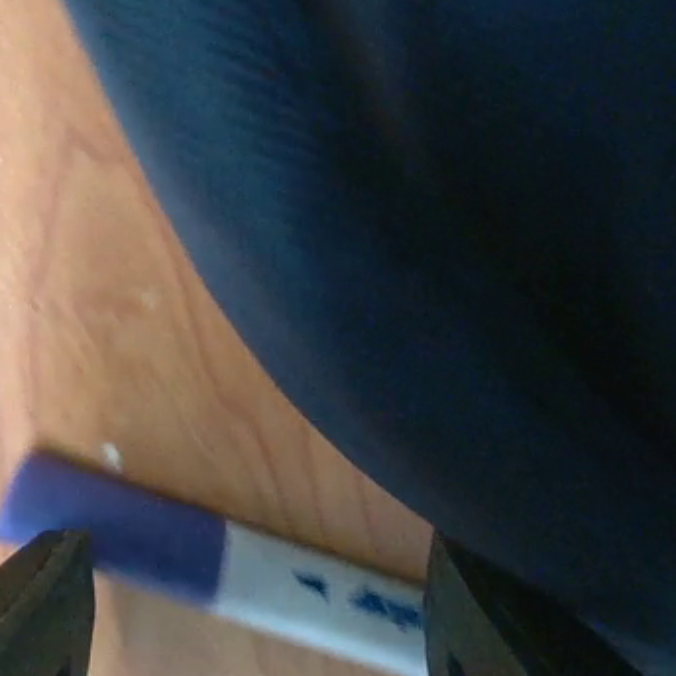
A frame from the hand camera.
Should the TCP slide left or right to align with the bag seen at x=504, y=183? right
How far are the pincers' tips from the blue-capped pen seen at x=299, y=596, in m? 0.018 meters
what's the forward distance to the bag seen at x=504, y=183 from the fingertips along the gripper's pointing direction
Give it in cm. 2.4 centimeters
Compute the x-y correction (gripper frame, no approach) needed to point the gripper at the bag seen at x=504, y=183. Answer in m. right: 0.031 meters, up: 0.043 meters
